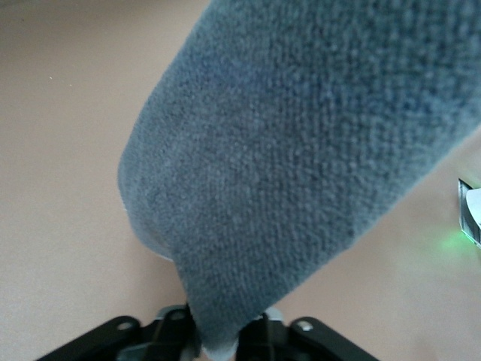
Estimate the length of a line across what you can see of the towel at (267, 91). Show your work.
Real size ≈ 7.9 cm
Endpoints: (200, 17), (380, 216)
Size in pixels = √((380 - 200)² + (216 - 17)²) = 268 px
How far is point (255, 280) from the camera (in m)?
0.091
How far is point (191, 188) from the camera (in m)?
0.102
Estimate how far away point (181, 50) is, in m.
0.099
